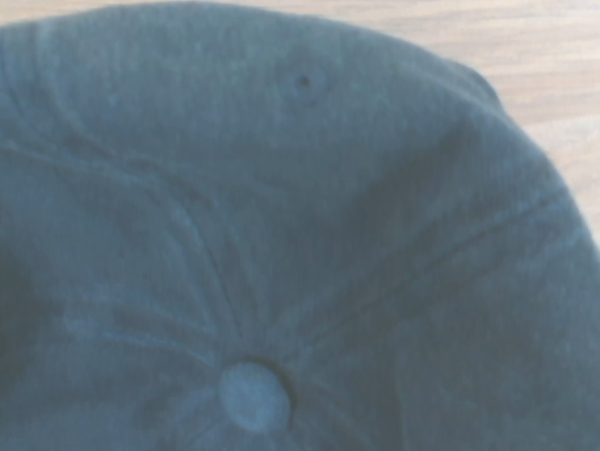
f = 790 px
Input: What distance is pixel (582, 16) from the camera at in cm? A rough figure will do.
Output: 20 cm
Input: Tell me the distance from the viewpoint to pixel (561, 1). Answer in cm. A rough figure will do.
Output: 19 cm
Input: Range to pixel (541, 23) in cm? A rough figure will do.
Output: 19 cm
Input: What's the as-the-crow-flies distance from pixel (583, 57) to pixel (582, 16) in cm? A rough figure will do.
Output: 1 cm
